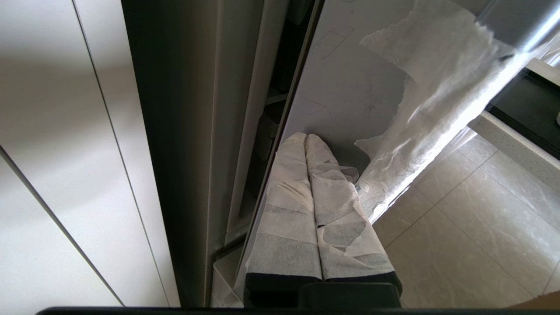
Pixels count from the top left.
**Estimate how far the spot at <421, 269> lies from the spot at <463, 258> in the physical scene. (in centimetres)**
26.1

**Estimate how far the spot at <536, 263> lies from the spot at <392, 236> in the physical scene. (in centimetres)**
78.3

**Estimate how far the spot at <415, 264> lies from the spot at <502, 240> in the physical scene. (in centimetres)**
58.7

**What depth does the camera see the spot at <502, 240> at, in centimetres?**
149.3

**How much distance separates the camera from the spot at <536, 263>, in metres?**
1.435

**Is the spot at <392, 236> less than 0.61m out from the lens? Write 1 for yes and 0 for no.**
0

